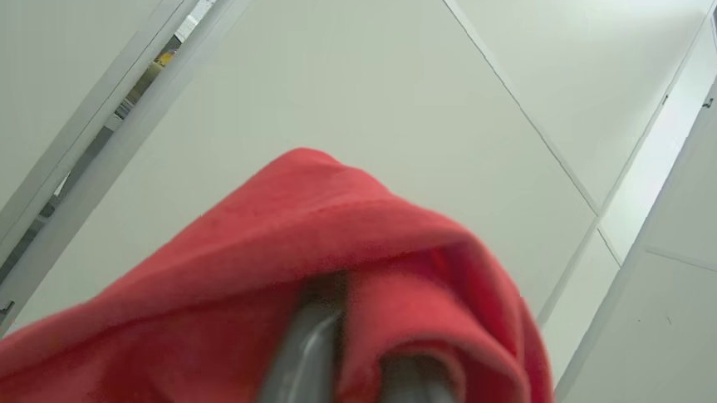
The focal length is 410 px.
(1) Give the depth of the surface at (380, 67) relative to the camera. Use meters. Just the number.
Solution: 0.689
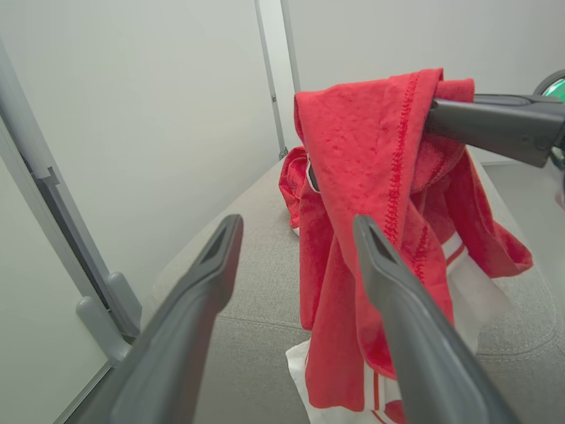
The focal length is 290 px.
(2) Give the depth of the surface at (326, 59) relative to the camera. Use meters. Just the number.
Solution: 1.258
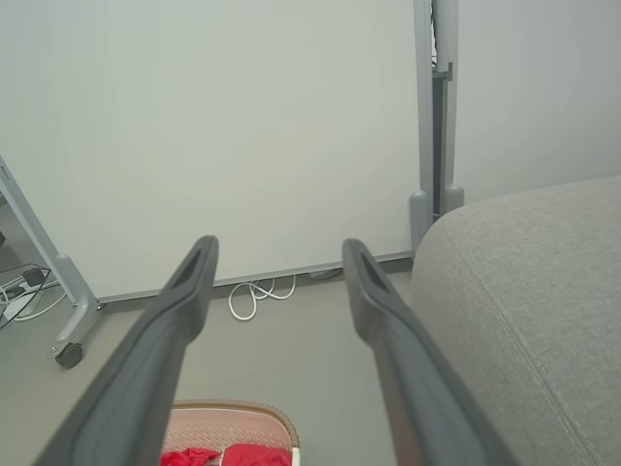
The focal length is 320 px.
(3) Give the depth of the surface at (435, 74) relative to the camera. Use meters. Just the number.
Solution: 0.643
